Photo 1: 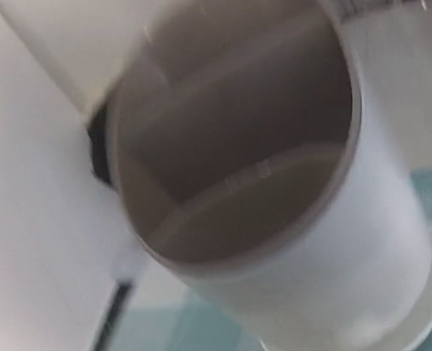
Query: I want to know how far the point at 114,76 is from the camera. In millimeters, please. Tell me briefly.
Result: 1333 mm.
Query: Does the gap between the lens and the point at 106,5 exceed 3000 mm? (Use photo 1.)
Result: No.
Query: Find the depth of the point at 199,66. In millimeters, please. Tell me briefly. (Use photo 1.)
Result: Its depth is about 178 mm.
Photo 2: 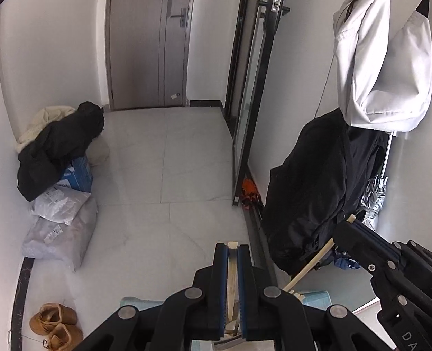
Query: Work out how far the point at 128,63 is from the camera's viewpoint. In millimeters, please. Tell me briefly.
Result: About 1854 mm from the camera.
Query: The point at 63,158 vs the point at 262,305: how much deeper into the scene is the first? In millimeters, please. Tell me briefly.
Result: Depth difference is 726 mm.
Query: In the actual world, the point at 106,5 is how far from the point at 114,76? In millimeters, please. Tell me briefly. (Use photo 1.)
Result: Close to 430 mm.
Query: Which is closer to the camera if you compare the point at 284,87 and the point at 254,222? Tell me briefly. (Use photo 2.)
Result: The point at 284,87 is the nearer one.
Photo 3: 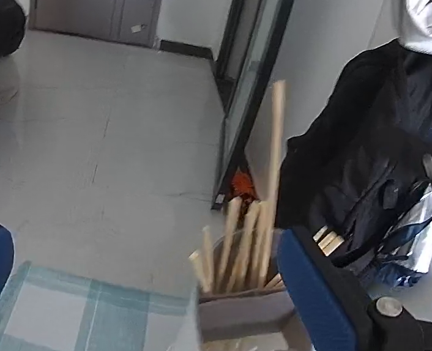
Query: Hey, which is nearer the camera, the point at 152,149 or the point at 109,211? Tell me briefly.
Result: That would be the point at 109,211.
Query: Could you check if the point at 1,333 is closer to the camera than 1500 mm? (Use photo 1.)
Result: Yes.
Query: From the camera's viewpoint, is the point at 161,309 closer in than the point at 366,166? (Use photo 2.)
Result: Yes.
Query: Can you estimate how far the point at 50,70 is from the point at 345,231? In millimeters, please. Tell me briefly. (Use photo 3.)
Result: Estimated: 1698 mm.
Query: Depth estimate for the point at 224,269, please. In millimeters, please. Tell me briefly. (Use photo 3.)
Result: Around 303 mm.
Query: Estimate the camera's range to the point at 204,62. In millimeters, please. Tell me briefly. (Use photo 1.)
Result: The depth is 177 mm.
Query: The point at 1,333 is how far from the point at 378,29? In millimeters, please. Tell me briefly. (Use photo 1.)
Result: I get 1949 mm.
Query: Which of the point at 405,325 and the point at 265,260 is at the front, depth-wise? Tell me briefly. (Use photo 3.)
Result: Should be the point at 405,325.
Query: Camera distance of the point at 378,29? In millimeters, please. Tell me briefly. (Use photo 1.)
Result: About 1748 mm.
